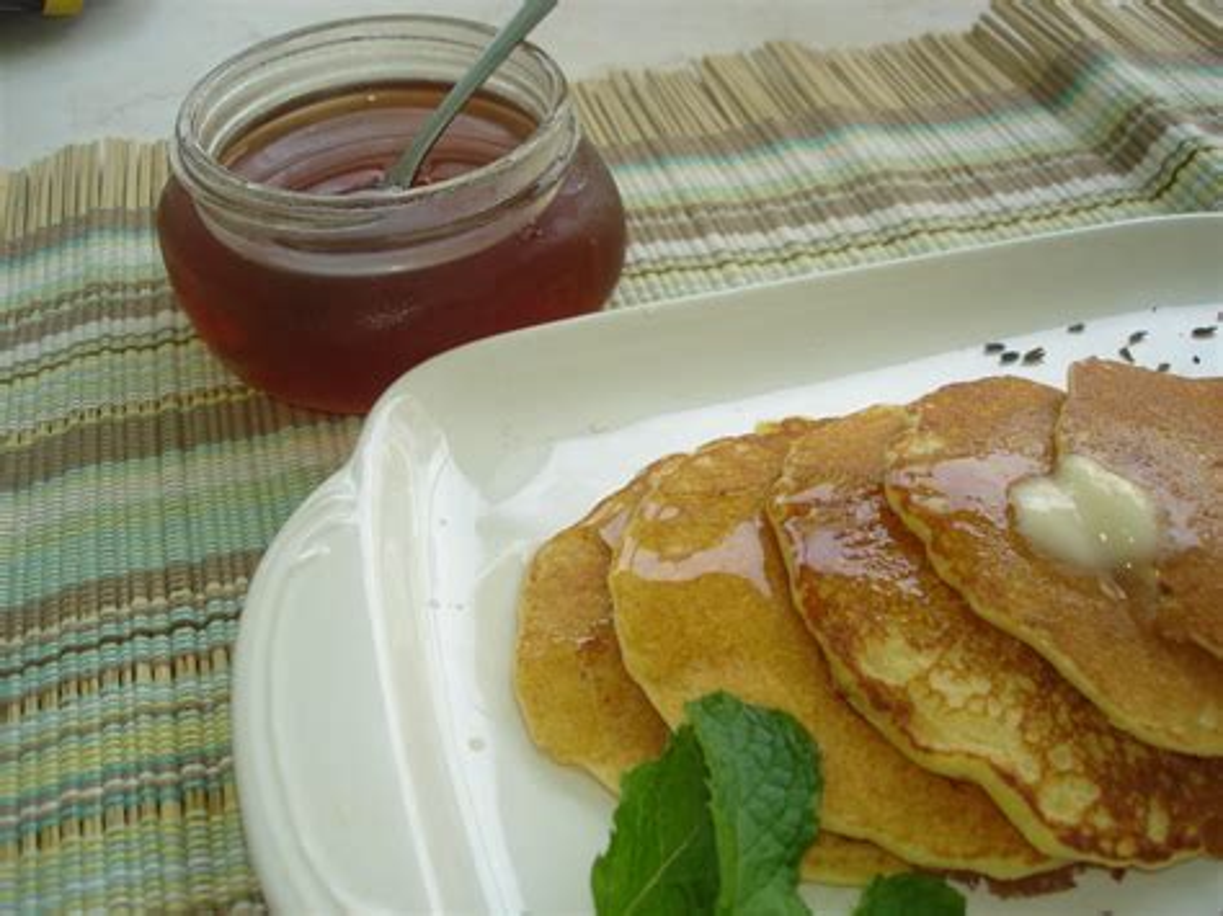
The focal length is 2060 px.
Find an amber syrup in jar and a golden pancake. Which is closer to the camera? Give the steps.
Amber syrup in jar: at (375, 290), depth ≈ 36.4 cm
Golden pancake: at (775, 664), depth ≈ 32.3 cm
Comparison: 32.3 < 36.4
Answer: golden pancake
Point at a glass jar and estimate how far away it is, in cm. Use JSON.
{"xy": [365, 238], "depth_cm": 35.8}
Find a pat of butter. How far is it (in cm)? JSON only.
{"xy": [1087, 517], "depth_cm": 32.6}
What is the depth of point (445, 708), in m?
0.328
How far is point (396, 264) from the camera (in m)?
0.362
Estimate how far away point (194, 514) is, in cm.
38.2
